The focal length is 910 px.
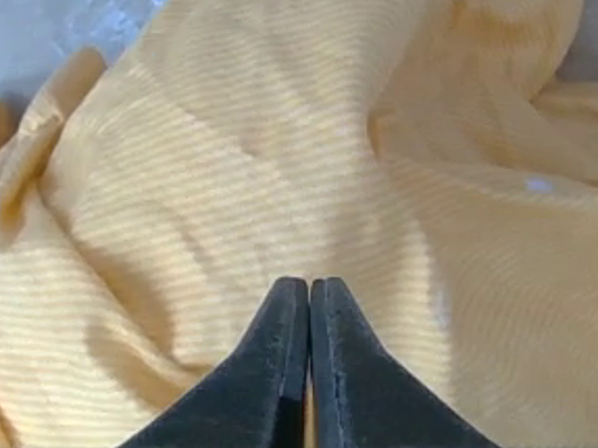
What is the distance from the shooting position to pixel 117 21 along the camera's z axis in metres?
0.465

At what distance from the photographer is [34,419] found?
0.793 feet

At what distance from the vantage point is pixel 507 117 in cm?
28.4

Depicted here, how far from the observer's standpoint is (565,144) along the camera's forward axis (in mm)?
295

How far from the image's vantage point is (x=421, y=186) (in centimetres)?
21.1

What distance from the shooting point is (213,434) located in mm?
84

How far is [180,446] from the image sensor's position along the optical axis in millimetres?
81
